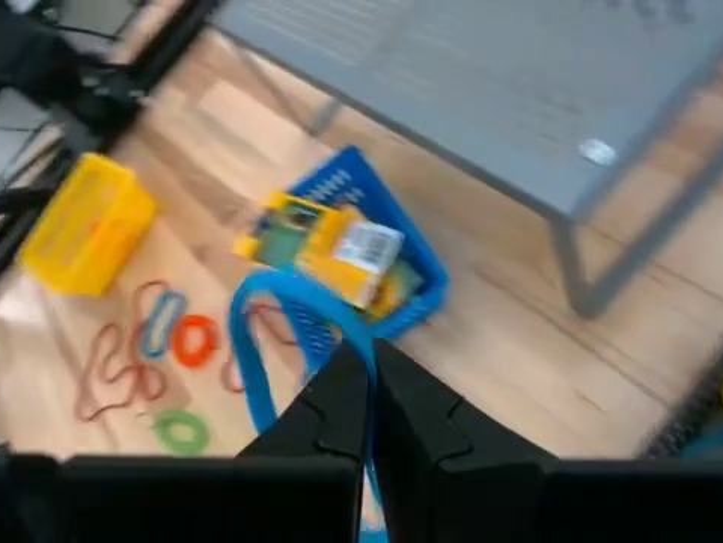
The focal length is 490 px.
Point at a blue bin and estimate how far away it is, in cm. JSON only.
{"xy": [342, 181], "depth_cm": 41.5}
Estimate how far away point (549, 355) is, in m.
0.32
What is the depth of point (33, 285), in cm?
64.0
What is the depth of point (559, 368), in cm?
31.8
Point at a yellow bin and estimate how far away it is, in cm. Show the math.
Location: (65, 246)
Edge pixels: (51, 288), (128, 169)
Span in pixels = √((128 − 51)² + (288 − 169)²) = 142 px
Physical span ≈ 15.8 cm
Depth = focal length × physical span ÷ span in pixels = 490 × 15.8 ÷ 142 = 54.5 cm
